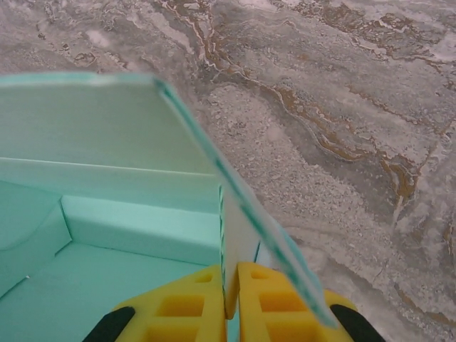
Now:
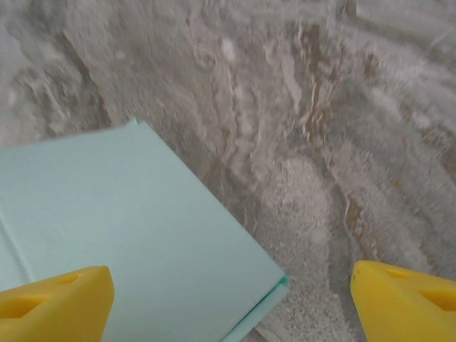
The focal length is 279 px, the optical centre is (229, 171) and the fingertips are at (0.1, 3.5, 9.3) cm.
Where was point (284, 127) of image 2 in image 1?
[191, 71]
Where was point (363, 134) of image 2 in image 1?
[256, 36]
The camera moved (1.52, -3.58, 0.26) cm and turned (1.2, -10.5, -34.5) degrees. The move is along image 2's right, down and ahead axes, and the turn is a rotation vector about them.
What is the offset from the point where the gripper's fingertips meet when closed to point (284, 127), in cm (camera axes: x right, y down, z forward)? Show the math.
In image 1: (191, 71)
Lens distortion: small
Corrected for the turn = (191, 71) rotated by (-1.2, 10.5, 34.5) degrees = (301, 87)
Parallax in y = 87 - 127 = -40 px
Pixels from centre = 87 - 171 = -84 px
Depth = (focal length * move down - pixels from centre * move ahead) / parallax = (279 * (-3.58) - (-84) * 0.26) / (-40) = (-998.82 - (-21.84)) / (-40) = -976.98 / (-40) = 24.4 cm
Right of the camera = (x - centre x) * depth / focal length = (284 - 229) * 24.4 / 279 = 4.8 cm
Down from the camera = (y - centre y) * depth / focal length = (127 - 171) * 24.4 / 279 = -3.8 cm
Offset = (right, down, depth) - fingertips = (4.8, -3.8, 24.4) - (0.1, 3.5, 9.3) = (4.7, -7.3, 15.1) cm
Between the fingers? no
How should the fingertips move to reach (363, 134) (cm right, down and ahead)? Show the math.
In image 1: (256, 36)
Lens distortion: small
Corrected for the turn = (256, 36) rotated by (-1.2, 10.5, 34.5) degrees = (381, 91)
Parallax in y = 91 - 134 = -43 px
Pixels from centre = 91 - 171 = -80 px
Depth = (focal length * move down - pixels from centre * move ahead) / parallax = (279 * (-3.58) - (-80) * 0.26) / (-43) = (-998.82 - (-20.8)) / (-43) = -978.02 / (-43) = 22.7 cm
Right of the camera = (x - centre x) * depth / focal length = (363 - 229) * 22.7 / 279 = 10.9 cm
Down from the camera = (y - centre y) * depth / focal length = (134 - 171) * 22.7 / 279 = -3.0 cm
Offset = (right, down, depth) - fingertips = (10.9, -3.0, 22.7) - (0.1, 3.5, 9.3) = (10.8, -6.5, 13.4) cm
Between the fingers? no
